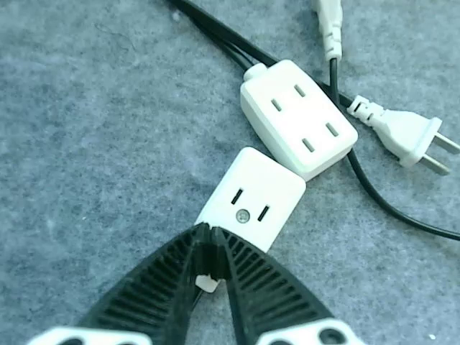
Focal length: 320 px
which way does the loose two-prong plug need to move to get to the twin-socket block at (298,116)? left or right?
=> Left
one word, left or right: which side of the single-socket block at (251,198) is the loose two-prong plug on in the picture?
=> Right
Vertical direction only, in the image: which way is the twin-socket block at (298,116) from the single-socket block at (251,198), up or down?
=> Up
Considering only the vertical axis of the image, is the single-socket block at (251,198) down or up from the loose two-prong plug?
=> Down
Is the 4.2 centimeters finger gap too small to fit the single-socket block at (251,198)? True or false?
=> False
